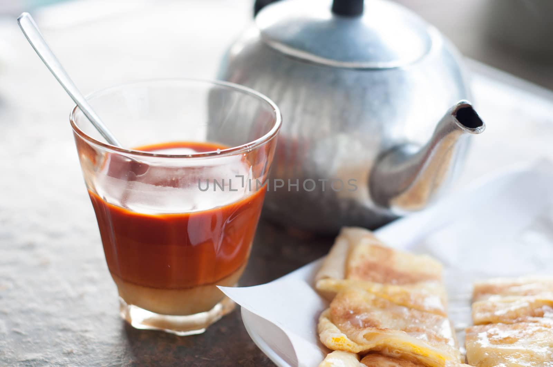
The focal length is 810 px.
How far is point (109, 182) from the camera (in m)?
0.29
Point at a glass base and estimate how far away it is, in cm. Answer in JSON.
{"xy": [173, 320], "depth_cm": 32.0}
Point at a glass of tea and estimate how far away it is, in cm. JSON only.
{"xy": [176, 192], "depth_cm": 29.1}
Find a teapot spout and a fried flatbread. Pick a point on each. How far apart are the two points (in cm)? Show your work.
Teapot spout: at (424, 163), depth ~ 33.3 cm
Fried flatbread: at (381, 272), depth ~ 33.8 cm
Difference in the image plane ~ 4.8 cm
Depth difference = 33.8 - 33.3 = 0.5 cm
Straight-line distance = sqrt(difference in the image plane**2 + depth difference**2) = sqrt(4.8**2 + 0.5**2) = 4.8 cm
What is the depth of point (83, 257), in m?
0.37
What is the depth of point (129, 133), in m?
0.35
